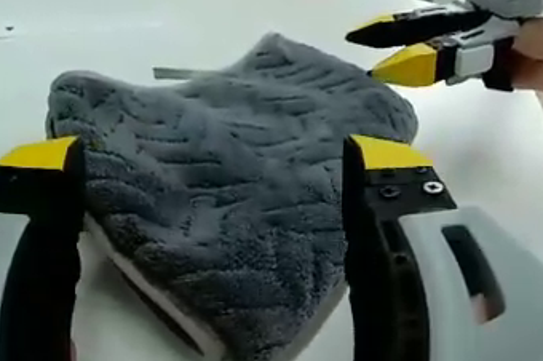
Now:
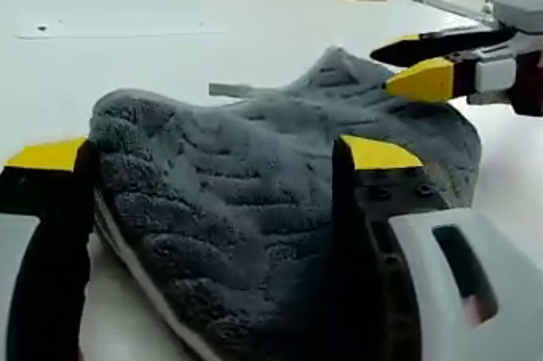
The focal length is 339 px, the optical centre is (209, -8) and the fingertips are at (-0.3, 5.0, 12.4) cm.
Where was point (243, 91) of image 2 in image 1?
[185, 74]
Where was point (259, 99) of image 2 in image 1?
[196, 79]
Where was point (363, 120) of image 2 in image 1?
[290, 96]
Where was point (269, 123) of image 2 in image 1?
[203, 100]
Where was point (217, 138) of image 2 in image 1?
[155, 111]
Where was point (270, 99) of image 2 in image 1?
[206, 79]
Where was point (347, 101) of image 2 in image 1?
[280, 80]
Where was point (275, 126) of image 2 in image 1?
[208, 102]
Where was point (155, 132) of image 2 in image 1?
[98, 104]
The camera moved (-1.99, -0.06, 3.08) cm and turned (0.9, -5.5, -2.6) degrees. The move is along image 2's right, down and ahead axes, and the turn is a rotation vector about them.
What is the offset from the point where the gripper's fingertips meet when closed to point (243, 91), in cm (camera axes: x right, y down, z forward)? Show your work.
In image 1: (185, 74)
Lens distortion: too large to triangulate
Depth by eye ≈ 21.7 cm
Right of the camera ≈ 2.2 cm
Down from the camera ≈ 6.6 cm
Offset = (right, down, depth) - fingertips = (2.2, 6.6, 21.7) - (-0.3, 5.0, 12.4) = (2.5, 1.6, 9.3) cm
Would closing now pinch that exact spot? no
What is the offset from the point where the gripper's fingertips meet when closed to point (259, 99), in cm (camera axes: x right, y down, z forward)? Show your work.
In image 1: (196, 79)
Lens distortion: small
With the camera's turn undone = (196, 79) rotated by (-0.9, 5.5, 2.6) degrees = (224, 85)
Parallax in x = 224 - 259 = -35 px
Pixels from centre = 224 - 209 = 15 px
Depth = (focal length * move right - pixels from centre * move ahead) / parallax = (339 * (-1.99) - 15 * 3.08) / (-35) = (-674.61 - 46.2) / (-35) = -720.81 / (-35) = 20.6 cm
Right of the camera ≈ 3.2 cm
Down from the camera ≈ 6.8 cm
Offset = (right, down, depth) - fingertips = (3.2, 6.8, 20.6) - (-0.3, 5.0, 12.4) = (3.5, 1.8, 8.2) cm
Would closing now pinch that exact spot? no
